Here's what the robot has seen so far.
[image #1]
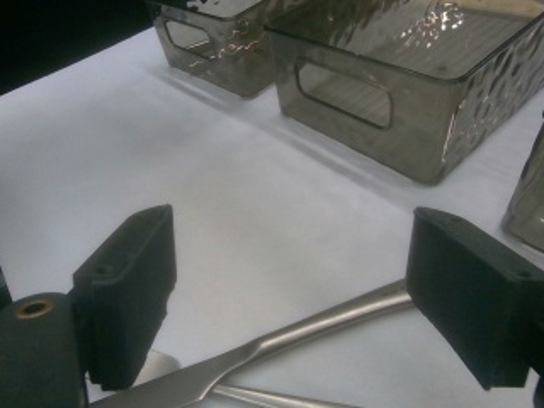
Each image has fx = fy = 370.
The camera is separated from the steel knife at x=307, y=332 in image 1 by 19 centimeters.
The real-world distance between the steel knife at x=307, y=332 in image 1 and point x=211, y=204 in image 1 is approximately 12 centimeters.
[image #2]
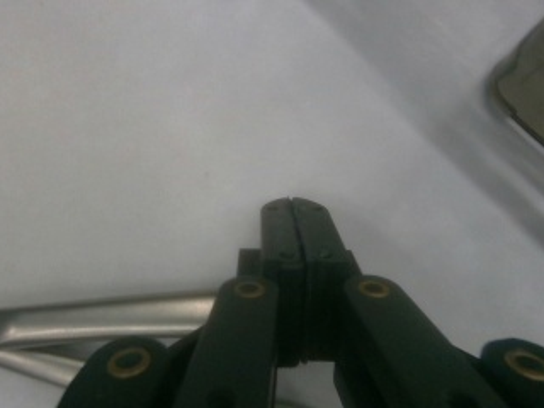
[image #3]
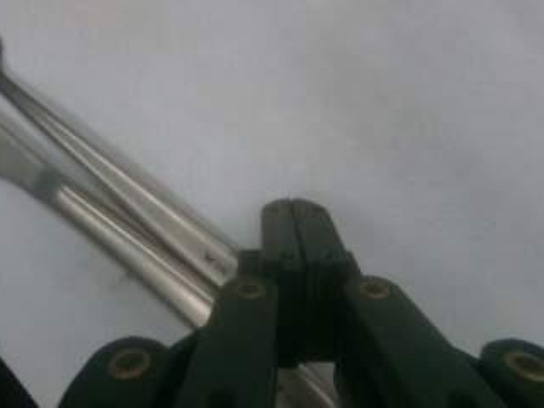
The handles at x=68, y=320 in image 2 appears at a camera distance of 9 centimeters.
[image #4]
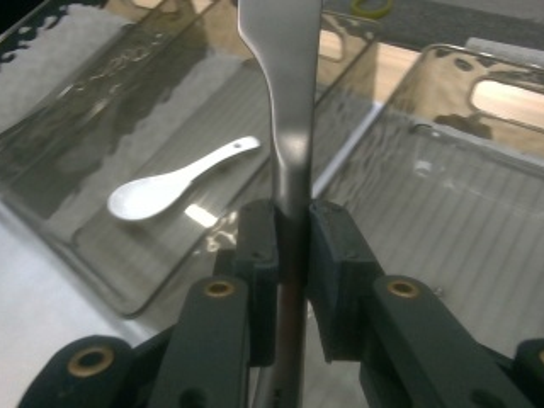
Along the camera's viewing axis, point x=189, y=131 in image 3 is 12 centimeters out.
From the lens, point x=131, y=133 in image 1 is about 34 centimeters away.
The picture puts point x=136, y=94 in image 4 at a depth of 36 centimeters.
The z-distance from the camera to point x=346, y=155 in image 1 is 28 centimeters.
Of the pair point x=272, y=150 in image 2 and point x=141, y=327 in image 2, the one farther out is point x=272, y=150 in image 2.
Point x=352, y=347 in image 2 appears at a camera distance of 7 centimeters.
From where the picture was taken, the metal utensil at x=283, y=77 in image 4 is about 9 centimeters away.
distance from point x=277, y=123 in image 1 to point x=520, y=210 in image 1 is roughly 19 centimeters
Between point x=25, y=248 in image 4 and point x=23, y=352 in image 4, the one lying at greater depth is point x=25, y=248 in image 4.
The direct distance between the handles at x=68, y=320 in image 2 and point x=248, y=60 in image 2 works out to 9 centimeters.
